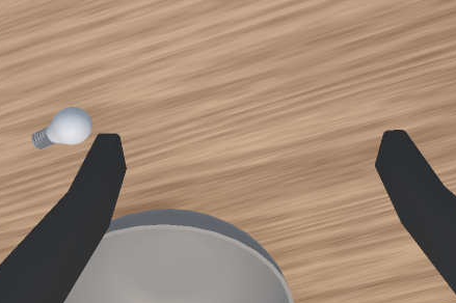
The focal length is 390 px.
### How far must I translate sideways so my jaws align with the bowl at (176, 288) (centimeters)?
left 5cm

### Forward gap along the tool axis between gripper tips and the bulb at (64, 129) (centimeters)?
7cm

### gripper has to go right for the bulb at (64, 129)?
no

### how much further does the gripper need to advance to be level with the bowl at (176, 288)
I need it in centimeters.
6cm

